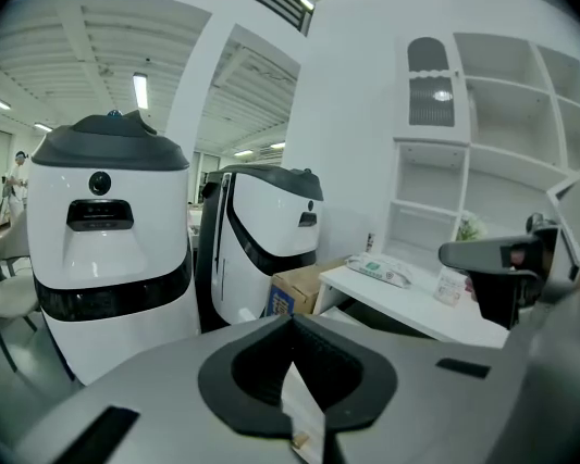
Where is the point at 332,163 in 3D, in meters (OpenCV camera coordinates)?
(0.282, -0.462, 1.040)

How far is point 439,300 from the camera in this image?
0.320m

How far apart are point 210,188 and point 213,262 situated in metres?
0.408

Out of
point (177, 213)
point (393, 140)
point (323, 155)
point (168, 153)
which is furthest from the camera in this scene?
point (323, 155)

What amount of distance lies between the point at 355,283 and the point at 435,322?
20.5 centimetres

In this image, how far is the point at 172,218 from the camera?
1.364 ft

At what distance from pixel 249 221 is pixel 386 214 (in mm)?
572

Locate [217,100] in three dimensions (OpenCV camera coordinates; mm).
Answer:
(-1262, -2298, 2292)

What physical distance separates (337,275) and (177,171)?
1.755 ft

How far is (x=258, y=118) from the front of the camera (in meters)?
2.975

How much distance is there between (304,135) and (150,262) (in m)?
1.316

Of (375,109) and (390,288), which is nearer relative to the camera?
(390,288)

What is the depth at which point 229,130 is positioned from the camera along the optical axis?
359.2cm

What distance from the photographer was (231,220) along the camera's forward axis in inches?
28.87

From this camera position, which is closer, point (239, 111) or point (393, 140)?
point (393, 140)

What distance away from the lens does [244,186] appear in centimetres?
69.9

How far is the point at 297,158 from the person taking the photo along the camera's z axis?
4.199 feet

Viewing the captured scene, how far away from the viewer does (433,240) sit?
0.624m

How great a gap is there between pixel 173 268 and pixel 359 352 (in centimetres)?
53.6

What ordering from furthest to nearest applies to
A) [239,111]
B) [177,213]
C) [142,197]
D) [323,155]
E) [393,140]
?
[239,111]
[323,155]
[393,140]
[177,213]
[142,197]

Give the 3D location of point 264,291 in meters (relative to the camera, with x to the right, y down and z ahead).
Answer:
(-0.114, 0.271, 0.710)

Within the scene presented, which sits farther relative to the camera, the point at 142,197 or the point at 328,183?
the point at 328,183

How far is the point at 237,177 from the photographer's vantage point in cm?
71.9
